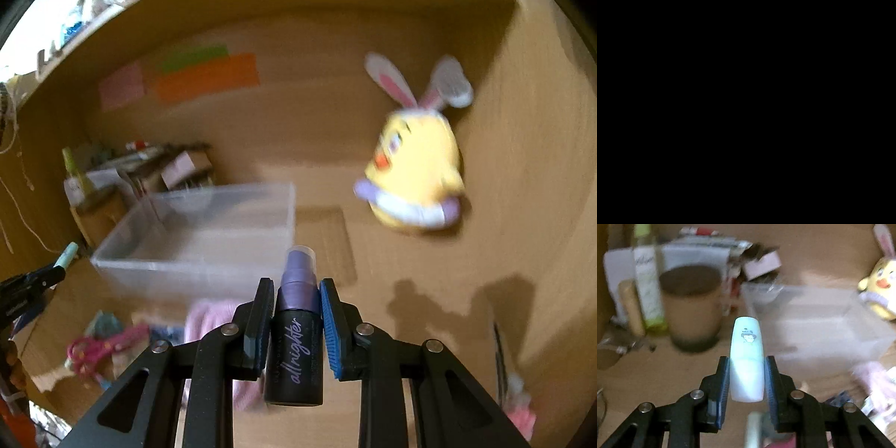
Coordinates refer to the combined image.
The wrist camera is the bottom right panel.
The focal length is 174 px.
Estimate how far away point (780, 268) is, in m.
0.418
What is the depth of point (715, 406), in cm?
7.0
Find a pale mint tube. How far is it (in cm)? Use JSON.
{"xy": [747, 358], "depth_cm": 11.2}
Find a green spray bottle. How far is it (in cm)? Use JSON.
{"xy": [646, 271], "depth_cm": 21.1}
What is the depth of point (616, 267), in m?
0.212
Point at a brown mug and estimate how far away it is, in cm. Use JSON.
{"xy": [691, 308], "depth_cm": 20.9}
